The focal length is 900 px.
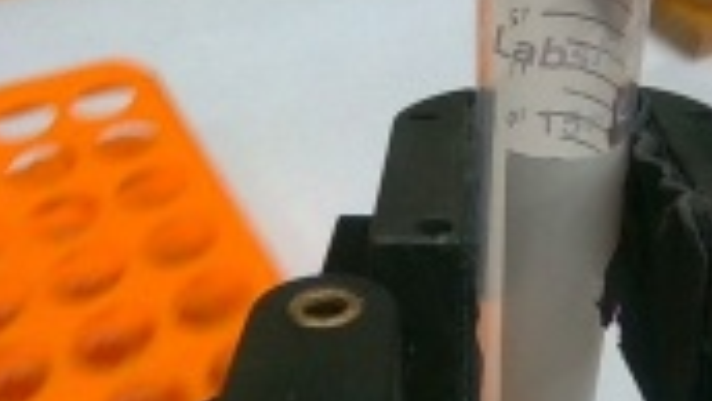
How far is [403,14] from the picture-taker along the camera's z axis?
0.40 meters

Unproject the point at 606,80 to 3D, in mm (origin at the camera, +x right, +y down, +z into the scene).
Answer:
(21, -10, 74)

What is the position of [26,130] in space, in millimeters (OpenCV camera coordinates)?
(-94, -21, 274)

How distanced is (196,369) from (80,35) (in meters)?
0.23

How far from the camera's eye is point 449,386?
0.263ft

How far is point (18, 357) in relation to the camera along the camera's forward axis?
20.4 cm

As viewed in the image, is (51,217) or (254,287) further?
(51,217)

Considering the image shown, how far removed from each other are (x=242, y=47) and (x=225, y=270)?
181mm

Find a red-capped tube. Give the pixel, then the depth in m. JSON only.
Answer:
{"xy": [552, 117], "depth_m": 0.076}

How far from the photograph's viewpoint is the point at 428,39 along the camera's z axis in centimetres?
38.4

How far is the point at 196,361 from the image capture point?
0.20 m

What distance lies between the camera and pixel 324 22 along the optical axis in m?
0.39

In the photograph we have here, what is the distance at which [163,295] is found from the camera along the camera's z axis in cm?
21.5

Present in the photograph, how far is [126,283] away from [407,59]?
188 mm

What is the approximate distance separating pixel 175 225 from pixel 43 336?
0.138 ft

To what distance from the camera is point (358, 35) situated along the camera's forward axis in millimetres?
386
